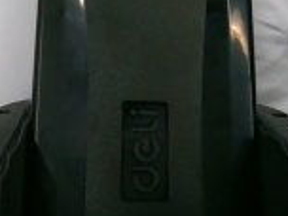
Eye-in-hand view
For my depth test, please say which of the black eraser @ (x=143, y=63) and the surface at (x=268, y=89) is the farther object. The surface at (x=268, y=89).
What depth would a depth sensor at the camera report for the surface at (x=245, y=44)? About 82 millimetres.
How much distance separates the camera from the surface at (x=21, y=196)? About 71 millimetres.
Taking depth into account, what's the distance between the black eraser @ (x=143, y=63) and the surface at (x=239, y=108)? About 20 millimetres.
Please verify whether the lens is less than 40 millimetres from the surface at (x=239, y=108). No.
Give the depth of the surface at (x=141, y=57) relative to the camera. About 79 millimetres.
